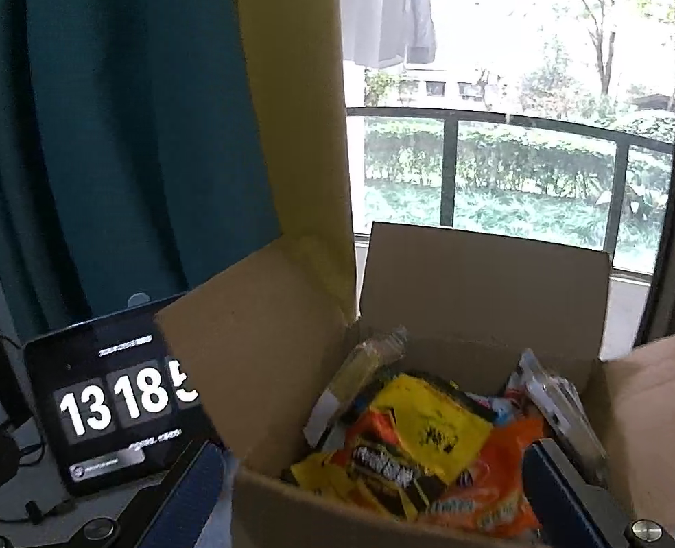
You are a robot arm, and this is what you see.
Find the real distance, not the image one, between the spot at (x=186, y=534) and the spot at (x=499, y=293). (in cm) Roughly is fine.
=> 39 cm.
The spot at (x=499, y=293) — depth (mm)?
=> 414 mm.
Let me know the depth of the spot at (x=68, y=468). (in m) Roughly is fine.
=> 0.35 m.
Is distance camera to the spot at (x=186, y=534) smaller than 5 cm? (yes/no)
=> No.
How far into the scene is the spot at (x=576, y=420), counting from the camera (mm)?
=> 271 mm.
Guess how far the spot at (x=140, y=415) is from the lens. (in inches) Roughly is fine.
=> 16 in.
